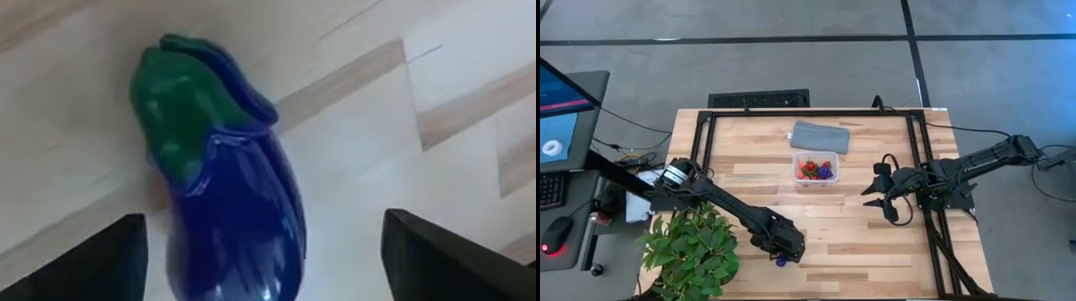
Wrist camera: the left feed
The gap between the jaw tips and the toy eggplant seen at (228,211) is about 10 mm.
